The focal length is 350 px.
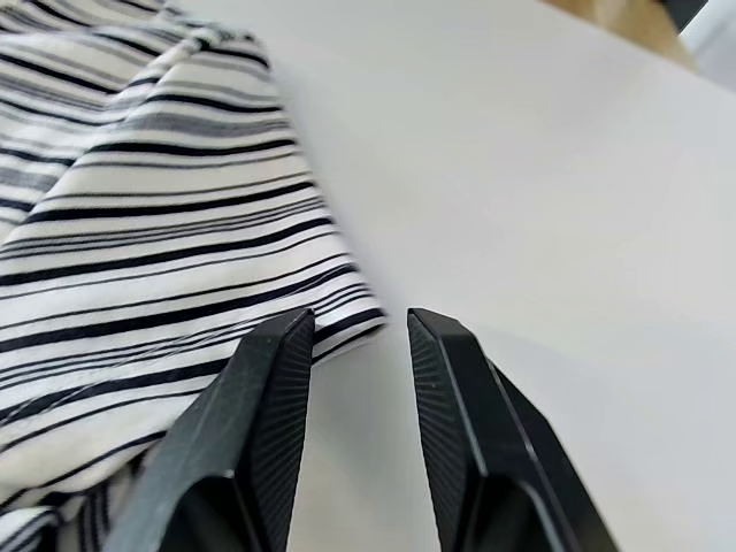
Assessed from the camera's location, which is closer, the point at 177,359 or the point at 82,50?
the point at 177,359

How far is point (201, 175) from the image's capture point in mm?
117

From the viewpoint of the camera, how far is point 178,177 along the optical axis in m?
0.114

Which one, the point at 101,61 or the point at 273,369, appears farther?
the point at 101,61

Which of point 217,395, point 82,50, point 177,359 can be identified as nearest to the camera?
point 217,395

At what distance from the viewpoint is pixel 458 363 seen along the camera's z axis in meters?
0.066

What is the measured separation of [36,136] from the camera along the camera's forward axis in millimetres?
112

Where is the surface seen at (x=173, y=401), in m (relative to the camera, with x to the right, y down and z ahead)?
(-0.044, 0.024, 0.080)

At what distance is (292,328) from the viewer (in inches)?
2.96

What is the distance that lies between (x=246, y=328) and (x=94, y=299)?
40 millimetres

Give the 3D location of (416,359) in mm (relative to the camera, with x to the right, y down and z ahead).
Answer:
(13, 17, 92)

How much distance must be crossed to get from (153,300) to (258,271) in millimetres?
29

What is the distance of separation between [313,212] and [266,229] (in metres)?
0.017

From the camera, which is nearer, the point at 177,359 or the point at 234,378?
the point at 234,378

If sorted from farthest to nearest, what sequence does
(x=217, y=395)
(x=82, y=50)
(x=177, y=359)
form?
(x=82, y=50)
(x=177, y=359)
(x=217, y=395)

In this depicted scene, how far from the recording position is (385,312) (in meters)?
0.105

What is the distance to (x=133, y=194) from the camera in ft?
0.352

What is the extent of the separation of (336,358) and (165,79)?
11.1 centimetres

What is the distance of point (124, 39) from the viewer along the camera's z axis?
13.1 centimetres

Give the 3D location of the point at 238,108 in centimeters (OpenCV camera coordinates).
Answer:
(-4.7, -6.9, 12.9)

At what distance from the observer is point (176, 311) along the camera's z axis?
0.095 metres

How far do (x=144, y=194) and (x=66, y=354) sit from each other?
5.2 centimetres

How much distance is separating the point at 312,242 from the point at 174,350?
2.01 inches
